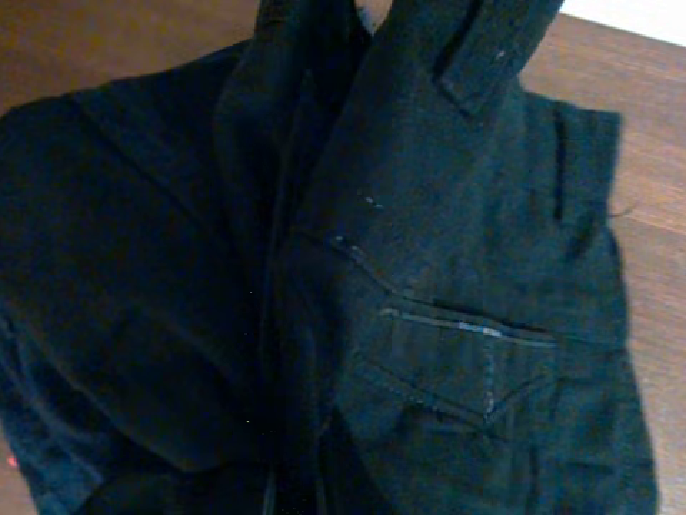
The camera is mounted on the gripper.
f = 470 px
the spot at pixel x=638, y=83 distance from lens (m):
0.387
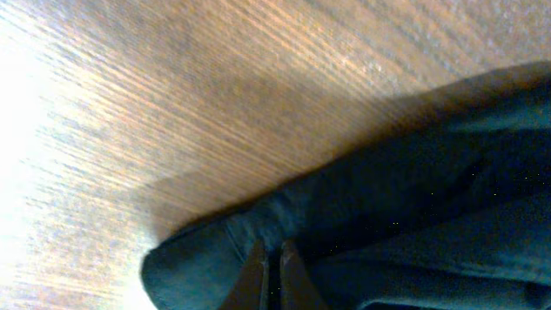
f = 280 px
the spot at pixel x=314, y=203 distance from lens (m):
0.139
